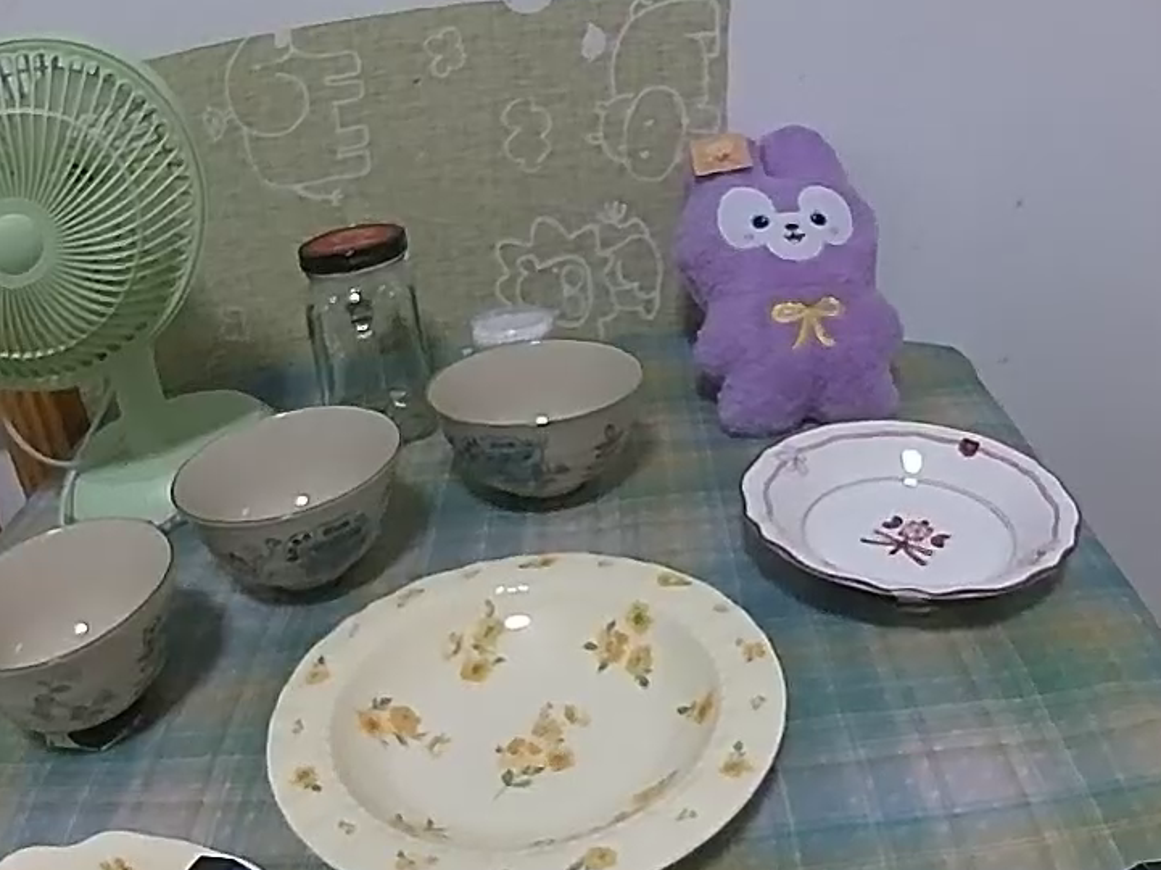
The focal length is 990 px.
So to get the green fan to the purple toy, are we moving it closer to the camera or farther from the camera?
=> farther
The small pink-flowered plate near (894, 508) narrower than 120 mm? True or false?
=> False.
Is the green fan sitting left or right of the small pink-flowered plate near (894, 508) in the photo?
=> left
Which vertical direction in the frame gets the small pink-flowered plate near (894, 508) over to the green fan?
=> up
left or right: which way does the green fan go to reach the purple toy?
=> right
